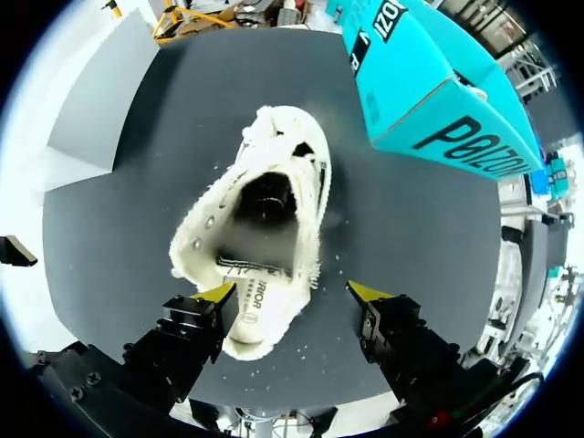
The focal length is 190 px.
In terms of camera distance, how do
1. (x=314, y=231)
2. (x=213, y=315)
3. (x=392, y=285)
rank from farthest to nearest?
1. (x=392, y=285)
2. (x=314, y=231)
3. (x=213, y=315)

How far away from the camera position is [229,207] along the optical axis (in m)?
0.141

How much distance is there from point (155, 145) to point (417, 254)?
0.392 m

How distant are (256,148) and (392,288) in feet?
0.759

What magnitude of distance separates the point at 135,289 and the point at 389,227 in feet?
1.160

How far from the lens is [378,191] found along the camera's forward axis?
223 mm

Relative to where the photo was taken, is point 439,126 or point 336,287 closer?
point 439,126

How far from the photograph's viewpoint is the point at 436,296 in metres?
0.223

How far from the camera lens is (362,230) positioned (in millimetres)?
218

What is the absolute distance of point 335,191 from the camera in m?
0.219

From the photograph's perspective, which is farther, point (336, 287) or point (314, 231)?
point (336, 287)

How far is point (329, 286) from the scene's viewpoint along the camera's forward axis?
0.691 ft

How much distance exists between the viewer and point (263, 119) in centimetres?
16.1

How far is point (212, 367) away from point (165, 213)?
0.717 ft

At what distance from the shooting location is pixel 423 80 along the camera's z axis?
10.3 cm

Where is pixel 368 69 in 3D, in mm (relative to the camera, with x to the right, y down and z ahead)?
(102, -195, 188)

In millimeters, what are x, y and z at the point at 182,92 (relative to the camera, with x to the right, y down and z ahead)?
(-166, -186, 212)
